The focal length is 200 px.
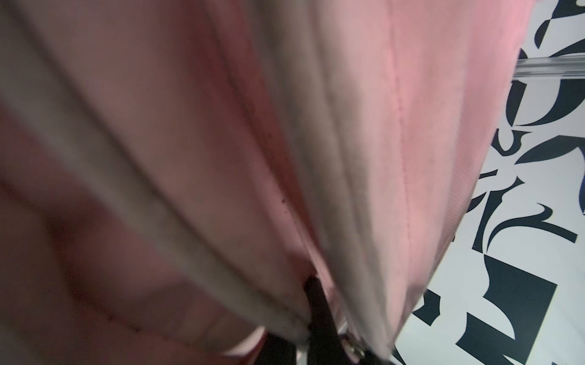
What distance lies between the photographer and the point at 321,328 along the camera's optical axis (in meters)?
0.07

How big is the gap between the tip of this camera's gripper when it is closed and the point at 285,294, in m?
0.02

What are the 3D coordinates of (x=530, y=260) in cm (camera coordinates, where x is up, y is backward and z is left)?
(-19.9, -51.1, -58.2)

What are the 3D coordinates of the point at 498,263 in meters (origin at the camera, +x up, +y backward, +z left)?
(-0.221, -0.548, -0.538)

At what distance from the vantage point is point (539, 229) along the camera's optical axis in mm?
505

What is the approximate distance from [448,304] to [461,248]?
162 mm

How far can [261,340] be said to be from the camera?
0.08 meters

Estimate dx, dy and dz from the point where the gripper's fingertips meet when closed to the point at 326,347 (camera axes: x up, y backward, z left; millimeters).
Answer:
(5, 36, -9)

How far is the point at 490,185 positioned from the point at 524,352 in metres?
0.39

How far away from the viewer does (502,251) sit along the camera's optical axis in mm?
544

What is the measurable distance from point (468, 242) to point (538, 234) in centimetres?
14.1

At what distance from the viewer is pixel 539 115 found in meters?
0.52

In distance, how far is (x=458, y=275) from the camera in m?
0.60

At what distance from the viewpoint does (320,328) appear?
0.07m

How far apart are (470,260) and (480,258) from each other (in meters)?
0.02

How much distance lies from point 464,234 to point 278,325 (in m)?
0.73

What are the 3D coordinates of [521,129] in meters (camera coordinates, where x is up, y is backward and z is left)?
(0.115, -0.538, -0.589)

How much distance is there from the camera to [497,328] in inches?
21.37

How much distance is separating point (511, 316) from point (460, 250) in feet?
0.56

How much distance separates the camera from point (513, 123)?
0.55 meters
